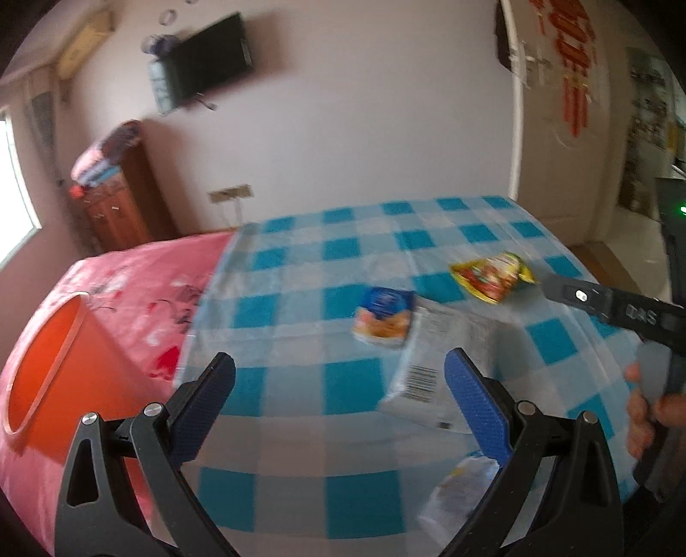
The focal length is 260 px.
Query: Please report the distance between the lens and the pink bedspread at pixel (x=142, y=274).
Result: 0.66 m.
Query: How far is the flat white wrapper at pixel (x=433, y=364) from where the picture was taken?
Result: 0.20 m.
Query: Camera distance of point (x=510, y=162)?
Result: 1.21 m.
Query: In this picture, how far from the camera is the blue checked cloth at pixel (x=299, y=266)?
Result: 0.37 m.
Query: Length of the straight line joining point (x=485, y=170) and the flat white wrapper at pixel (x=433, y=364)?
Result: 1.51 m.
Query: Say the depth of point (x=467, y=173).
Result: 1.31 m.
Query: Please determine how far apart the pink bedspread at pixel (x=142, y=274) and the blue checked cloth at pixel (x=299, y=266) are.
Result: 0.63 m.
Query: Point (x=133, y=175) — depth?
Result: 1.34 m.
